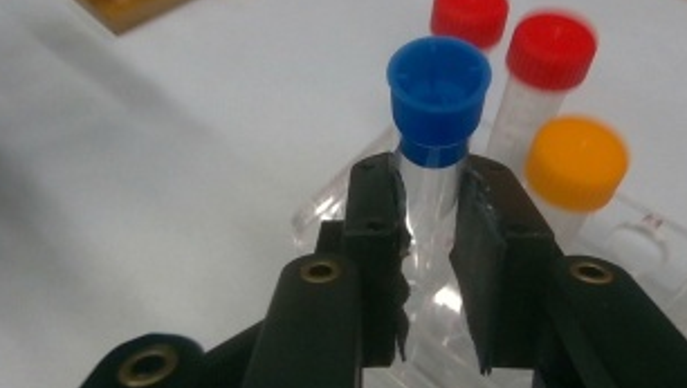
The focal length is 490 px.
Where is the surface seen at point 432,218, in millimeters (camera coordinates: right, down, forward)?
(17, 5, 94)

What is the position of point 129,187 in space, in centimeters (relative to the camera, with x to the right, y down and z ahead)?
(-10.8, -0.4, 25.6)

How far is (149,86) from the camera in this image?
30.1cm

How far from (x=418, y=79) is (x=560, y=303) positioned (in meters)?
0.037

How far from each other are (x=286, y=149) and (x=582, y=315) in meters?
0.218

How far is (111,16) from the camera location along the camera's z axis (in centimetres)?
32.1

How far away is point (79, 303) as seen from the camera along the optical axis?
22.0cm

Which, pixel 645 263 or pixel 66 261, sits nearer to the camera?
pixel 645 263

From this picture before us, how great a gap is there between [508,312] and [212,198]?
0.644ft

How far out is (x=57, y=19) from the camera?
345 millimetres

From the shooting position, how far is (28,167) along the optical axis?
0.267 metres

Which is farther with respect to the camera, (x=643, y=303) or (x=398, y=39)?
(x=398, y=39)

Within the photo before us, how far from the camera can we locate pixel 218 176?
0.258 meters

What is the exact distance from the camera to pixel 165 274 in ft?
0.743

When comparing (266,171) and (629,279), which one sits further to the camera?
(266,171)

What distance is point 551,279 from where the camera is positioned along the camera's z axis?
0.233 ft

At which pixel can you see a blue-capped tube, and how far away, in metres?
(438, 97), 0.066 metres

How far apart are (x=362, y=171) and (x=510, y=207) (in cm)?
3.0
